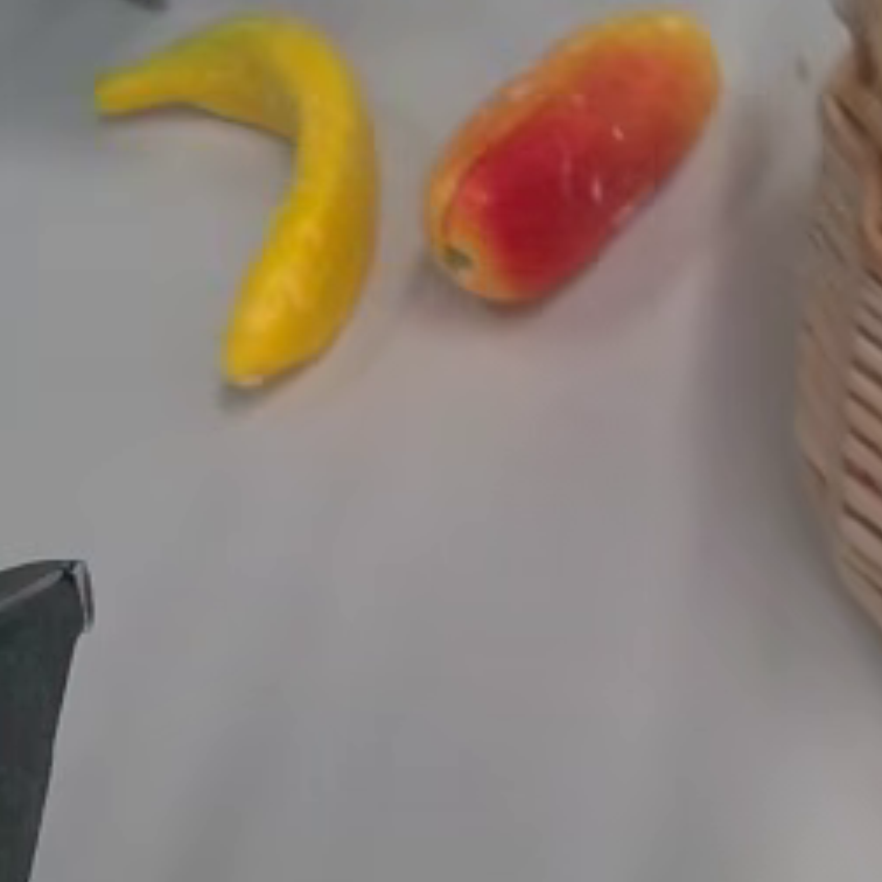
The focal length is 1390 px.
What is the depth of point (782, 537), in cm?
29.0
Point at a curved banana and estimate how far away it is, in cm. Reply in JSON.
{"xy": [271, 75], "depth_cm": 38.0}
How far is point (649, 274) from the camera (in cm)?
34.6
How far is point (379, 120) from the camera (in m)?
0.397
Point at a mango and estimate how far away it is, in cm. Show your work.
Pixel: (568, 152)
Edges: (508, 84), (636, 213)
Size in the image = sqrt((636 - 508)^2 + (213 - 84)^2) = 182 px
Real size ≈ 4.4 cm
Distance = focal length * real size / size in the image = 1390 * 4.4 / 182 = 33.6 cm
